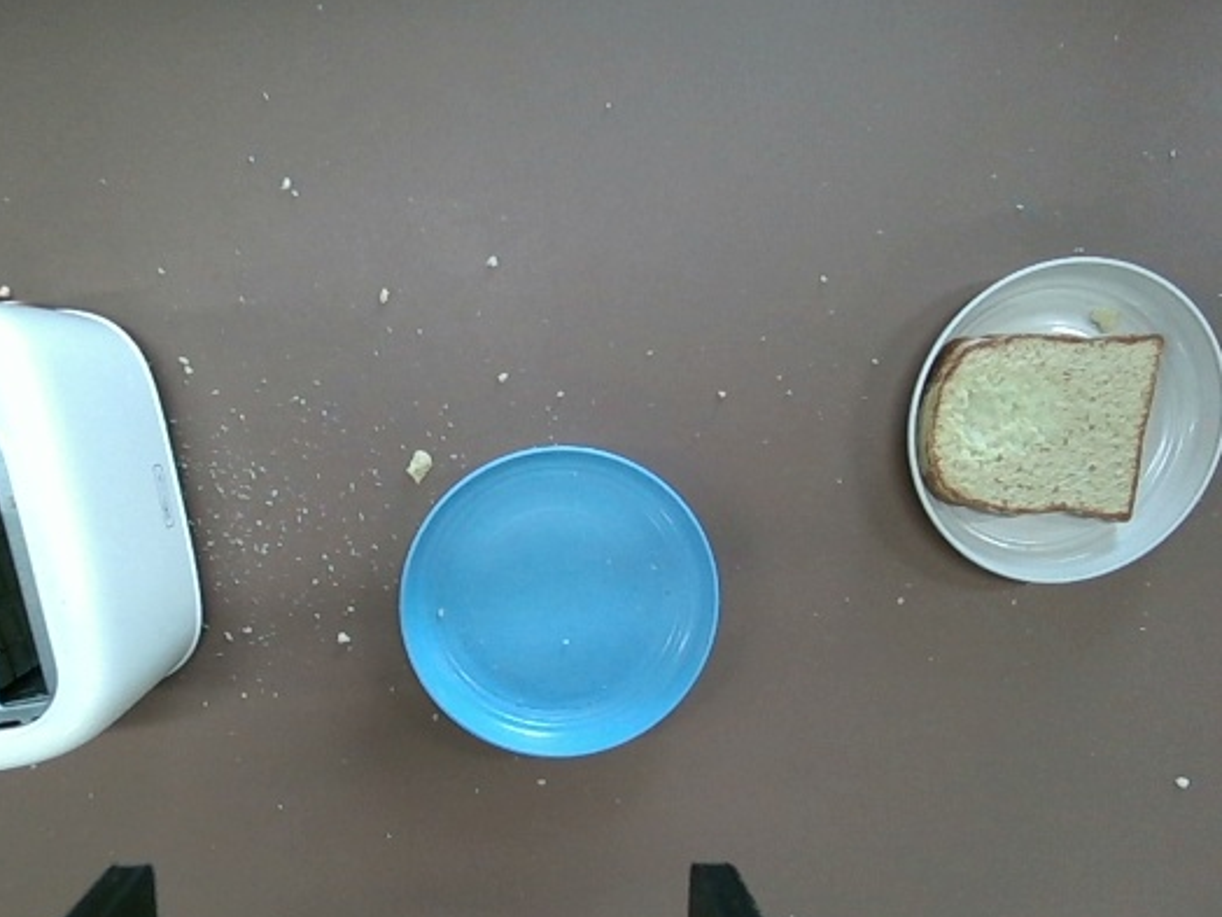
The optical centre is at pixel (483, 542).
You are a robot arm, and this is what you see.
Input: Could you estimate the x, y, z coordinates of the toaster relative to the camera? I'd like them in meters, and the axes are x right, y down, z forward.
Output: (-0.210, -0.056, 0.400)
